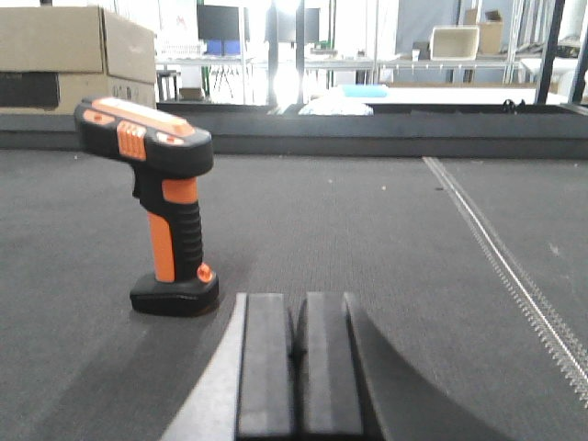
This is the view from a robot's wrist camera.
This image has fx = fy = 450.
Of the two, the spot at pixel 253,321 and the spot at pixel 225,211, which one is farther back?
The spot at pixel 225,211.

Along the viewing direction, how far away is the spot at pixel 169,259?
15.7 in.

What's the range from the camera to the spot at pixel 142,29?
44.4 in.

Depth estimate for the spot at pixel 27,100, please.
39.9 in.

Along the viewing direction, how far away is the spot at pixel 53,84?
39.2 in.

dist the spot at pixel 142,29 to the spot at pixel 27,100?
12.5 in.

